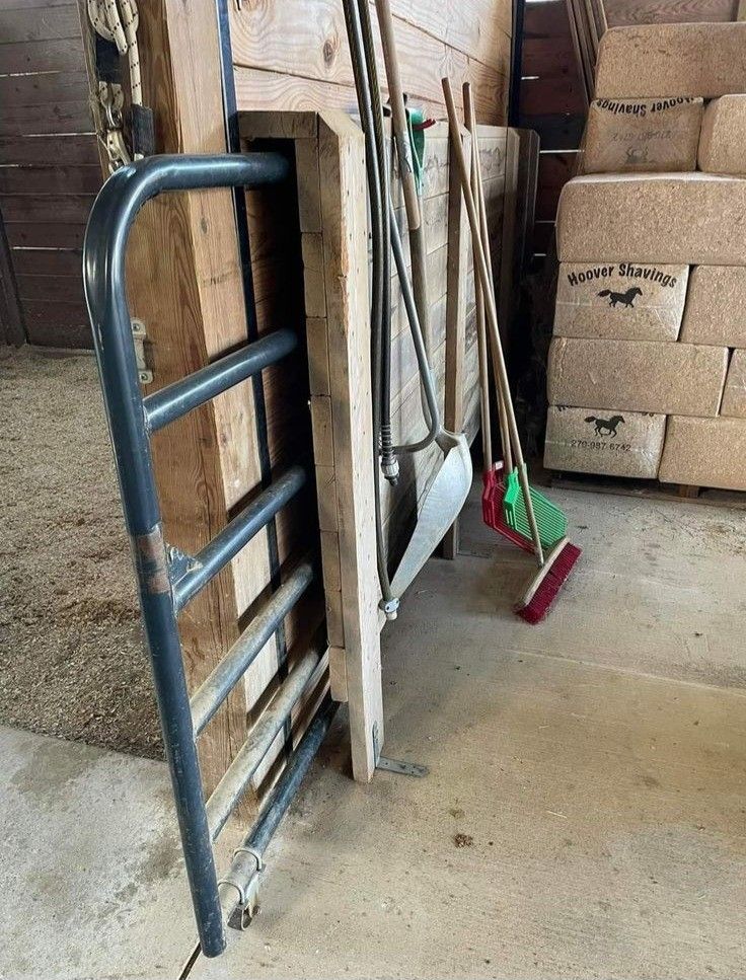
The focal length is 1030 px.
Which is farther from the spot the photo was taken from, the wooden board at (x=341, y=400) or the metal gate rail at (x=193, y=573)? wooden board
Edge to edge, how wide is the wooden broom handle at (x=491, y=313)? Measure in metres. 0.02
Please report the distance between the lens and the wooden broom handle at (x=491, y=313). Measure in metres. 2.81
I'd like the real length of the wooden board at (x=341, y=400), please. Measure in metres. 1.24
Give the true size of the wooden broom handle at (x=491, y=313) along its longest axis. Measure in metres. 1.32
